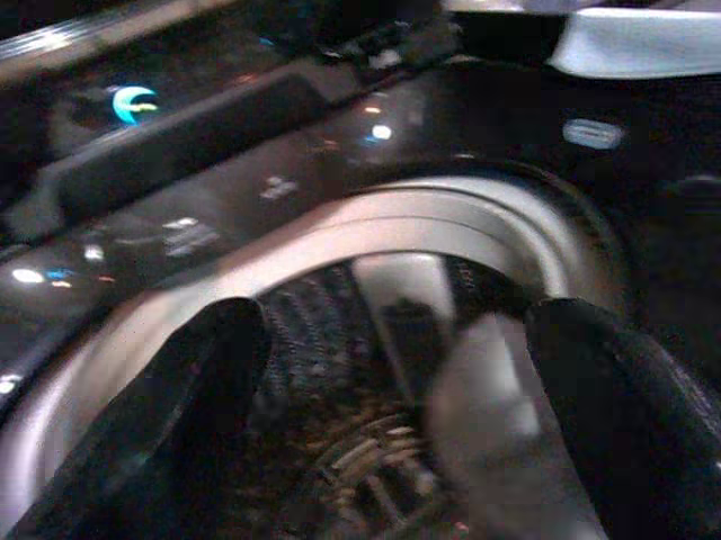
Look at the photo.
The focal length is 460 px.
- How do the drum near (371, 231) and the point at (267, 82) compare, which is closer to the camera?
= point at (267, 82)
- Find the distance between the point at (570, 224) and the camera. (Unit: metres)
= 0.370
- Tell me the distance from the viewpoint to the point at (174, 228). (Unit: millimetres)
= 360
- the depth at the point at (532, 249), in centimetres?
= 40.3
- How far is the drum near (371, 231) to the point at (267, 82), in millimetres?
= 173
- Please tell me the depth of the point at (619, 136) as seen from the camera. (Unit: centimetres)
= 29.7
